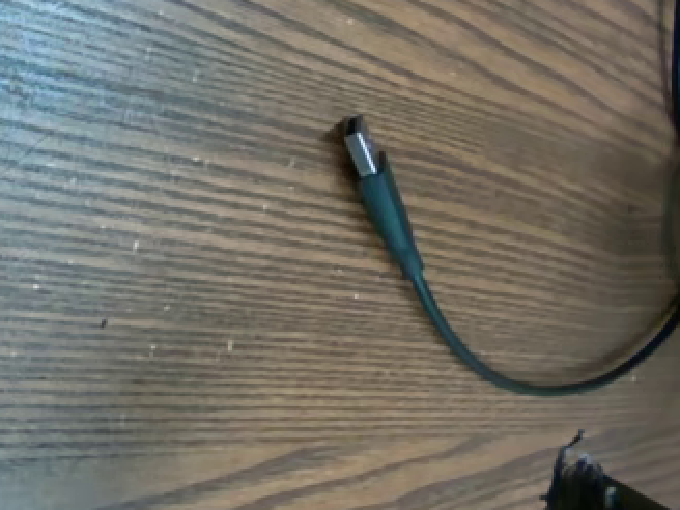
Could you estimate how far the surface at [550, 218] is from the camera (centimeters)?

~24.9 cm

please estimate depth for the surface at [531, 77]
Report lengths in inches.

~9.1 in

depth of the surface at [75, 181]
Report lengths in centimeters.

~14.5 cm

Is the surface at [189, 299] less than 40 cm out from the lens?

yes

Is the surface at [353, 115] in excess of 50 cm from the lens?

no

